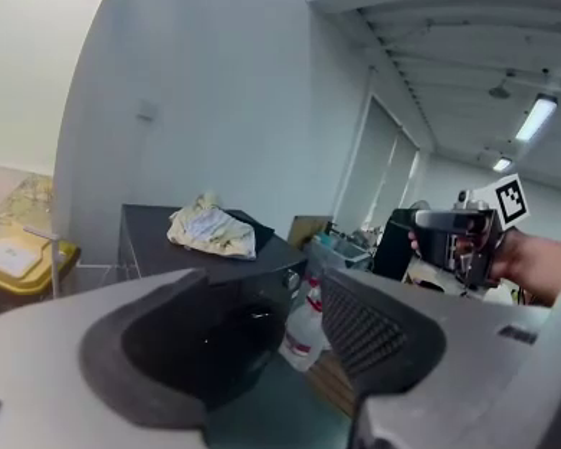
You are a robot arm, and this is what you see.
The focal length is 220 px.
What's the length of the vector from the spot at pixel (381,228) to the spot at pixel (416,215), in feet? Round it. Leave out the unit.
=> 15
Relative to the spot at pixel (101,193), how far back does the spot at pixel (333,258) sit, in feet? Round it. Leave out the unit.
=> 4
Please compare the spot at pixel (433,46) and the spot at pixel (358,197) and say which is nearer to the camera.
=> spot at pixel (433,46)
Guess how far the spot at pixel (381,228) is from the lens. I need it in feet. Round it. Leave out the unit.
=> 14
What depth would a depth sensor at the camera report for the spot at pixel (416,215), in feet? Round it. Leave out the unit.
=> 1
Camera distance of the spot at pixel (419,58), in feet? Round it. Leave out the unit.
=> 6
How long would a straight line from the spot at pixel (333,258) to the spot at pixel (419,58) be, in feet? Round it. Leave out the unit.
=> 8
